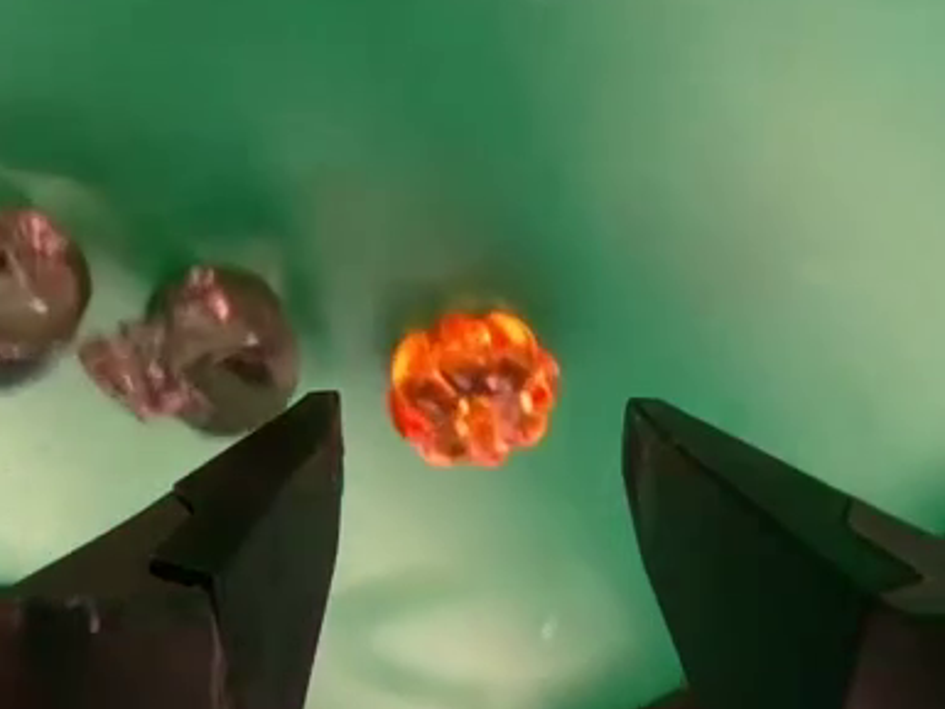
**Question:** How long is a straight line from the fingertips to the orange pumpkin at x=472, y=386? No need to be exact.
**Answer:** Approx. 1 cm.

